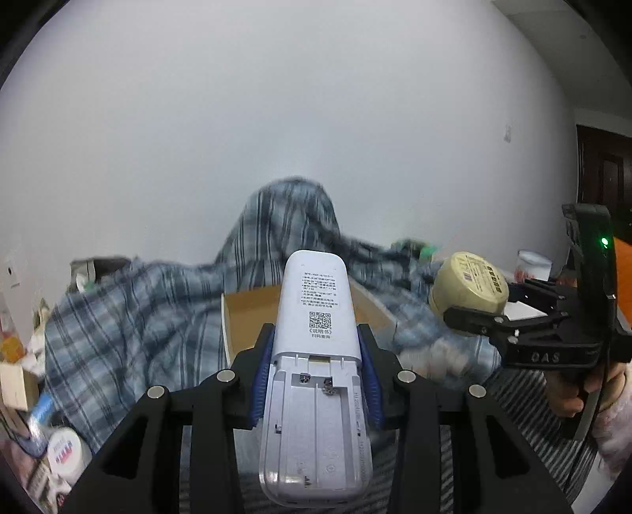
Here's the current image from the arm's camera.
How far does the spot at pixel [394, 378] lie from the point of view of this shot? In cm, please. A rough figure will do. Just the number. 8
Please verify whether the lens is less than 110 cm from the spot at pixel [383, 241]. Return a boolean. true
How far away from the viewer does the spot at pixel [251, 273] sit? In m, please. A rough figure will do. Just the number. 0.45
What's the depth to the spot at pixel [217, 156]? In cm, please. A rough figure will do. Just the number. 49
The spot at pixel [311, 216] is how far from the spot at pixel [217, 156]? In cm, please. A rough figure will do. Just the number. 27
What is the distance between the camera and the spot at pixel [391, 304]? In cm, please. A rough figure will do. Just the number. 44
